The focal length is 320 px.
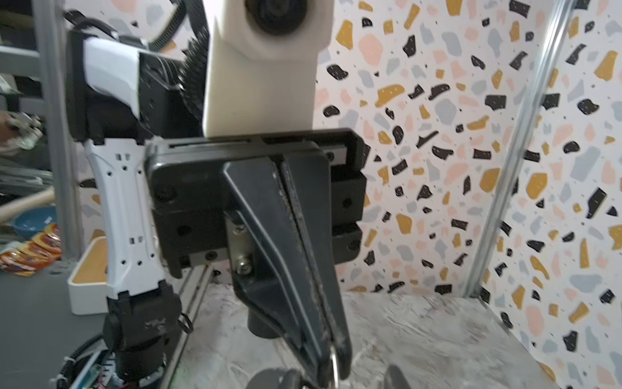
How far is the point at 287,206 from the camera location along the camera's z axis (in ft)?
0.398

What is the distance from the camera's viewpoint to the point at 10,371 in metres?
0.500

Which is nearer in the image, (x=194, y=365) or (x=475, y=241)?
(x=194, y=365)

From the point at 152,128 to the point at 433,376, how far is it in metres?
0.598

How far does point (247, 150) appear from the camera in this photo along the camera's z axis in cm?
13.7

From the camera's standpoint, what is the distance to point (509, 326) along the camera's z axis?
2.463 ft

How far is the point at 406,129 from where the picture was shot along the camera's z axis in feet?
2.521

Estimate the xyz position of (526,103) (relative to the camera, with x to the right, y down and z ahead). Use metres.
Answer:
(0.540, -0.212, 0.746)

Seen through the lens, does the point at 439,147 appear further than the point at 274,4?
Yes

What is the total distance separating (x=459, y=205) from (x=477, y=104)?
24.9cm

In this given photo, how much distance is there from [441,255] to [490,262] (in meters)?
0.138

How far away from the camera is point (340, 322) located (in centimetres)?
9.6

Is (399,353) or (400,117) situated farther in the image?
(400,117)

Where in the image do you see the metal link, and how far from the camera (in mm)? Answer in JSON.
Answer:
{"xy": [333, 371], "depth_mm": 90}

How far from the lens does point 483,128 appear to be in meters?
0.774

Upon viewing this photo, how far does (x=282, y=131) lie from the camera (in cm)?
15.8

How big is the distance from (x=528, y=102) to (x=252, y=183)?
86.4 cm

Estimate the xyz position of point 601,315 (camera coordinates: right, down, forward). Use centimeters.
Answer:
(54.7, 21.2, 53.9)
